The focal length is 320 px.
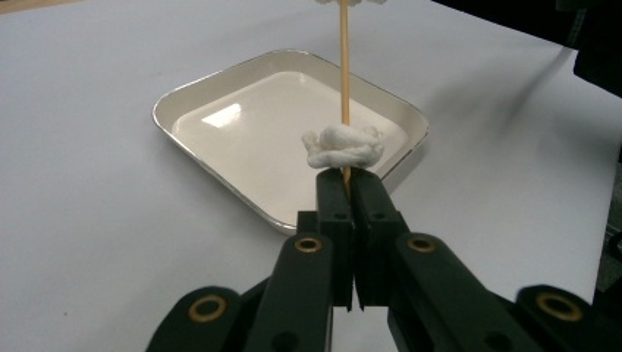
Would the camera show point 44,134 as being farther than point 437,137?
No

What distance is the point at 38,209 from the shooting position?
16.7cm

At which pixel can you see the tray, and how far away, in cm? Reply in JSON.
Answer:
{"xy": [254, 151], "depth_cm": 21.2}

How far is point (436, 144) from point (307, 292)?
21.7 centimetres

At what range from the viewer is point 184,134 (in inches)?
8.49

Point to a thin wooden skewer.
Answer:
(345, 72)

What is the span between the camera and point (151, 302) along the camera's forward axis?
0.464ft

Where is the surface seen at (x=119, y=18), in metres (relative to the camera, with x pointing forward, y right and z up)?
(0.327, -0.199, 0.164)

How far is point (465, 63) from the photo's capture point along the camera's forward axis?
350mm

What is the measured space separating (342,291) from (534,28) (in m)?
0.547

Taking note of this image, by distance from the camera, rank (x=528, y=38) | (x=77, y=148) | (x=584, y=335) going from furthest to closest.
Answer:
(x=528, y=38), (x=77, y=148), (x=584, y=335)

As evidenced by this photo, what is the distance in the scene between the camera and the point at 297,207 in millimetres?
185

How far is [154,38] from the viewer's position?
0.307 m

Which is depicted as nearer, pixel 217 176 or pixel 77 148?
pixel 217 176

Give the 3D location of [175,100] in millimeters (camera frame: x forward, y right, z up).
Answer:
(220, -94, 53)

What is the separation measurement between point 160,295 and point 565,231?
0.236 meters

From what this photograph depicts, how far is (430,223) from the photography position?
0.191 m

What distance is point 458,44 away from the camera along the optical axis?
0.384m

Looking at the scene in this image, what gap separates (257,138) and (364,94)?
0.324ft
